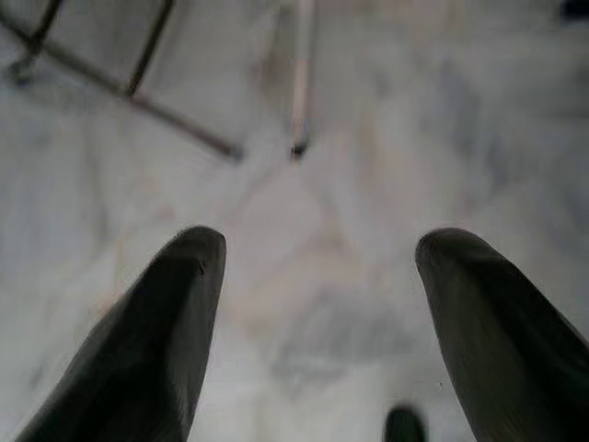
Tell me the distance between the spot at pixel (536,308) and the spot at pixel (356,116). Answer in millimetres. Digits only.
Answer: 753
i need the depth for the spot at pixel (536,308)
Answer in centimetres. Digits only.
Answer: 6.3
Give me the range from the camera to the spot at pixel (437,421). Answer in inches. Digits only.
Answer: 23.7
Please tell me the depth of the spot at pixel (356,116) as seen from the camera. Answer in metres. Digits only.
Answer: 0.774
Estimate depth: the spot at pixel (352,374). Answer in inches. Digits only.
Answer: 25.2
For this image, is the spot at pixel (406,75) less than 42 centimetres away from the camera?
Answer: nope
